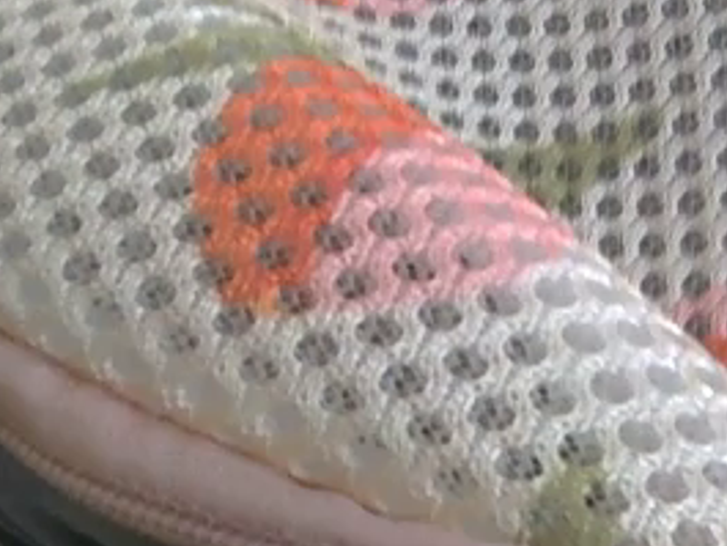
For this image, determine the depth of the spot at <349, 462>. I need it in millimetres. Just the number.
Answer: 72
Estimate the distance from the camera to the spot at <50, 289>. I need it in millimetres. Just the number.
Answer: 80
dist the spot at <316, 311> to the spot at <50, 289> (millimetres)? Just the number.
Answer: 19
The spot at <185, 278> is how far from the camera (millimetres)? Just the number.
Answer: 78
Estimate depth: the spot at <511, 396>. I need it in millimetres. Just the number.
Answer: 72
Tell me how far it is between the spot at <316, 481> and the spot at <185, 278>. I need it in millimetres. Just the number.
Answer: 17
